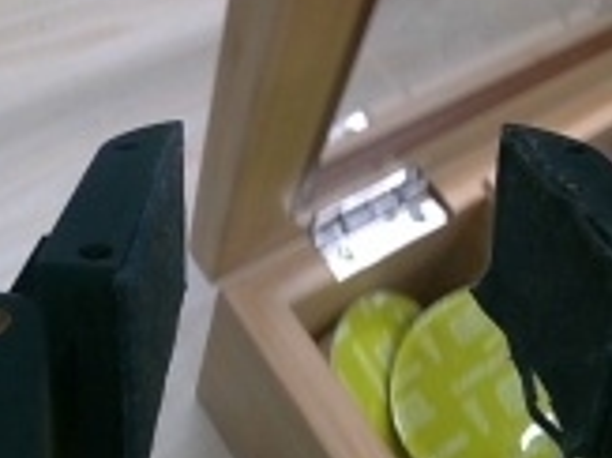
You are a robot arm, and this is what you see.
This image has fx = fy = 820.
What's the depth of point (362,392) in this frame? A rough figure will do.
21 cm.
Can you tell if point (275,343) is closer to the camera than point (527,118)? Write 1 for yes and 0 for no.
1
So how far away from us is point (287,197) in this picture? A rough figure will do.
Maybe 19 cm.
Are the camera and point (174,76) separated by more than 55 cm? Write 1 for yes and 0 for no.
0
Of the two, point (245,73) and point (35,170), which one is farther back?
Probably point (35,170).
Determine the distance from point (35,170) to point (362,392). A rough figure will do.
About 15 cm.
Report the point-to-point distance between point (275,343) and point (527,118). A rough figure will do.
It's about 10 cm.
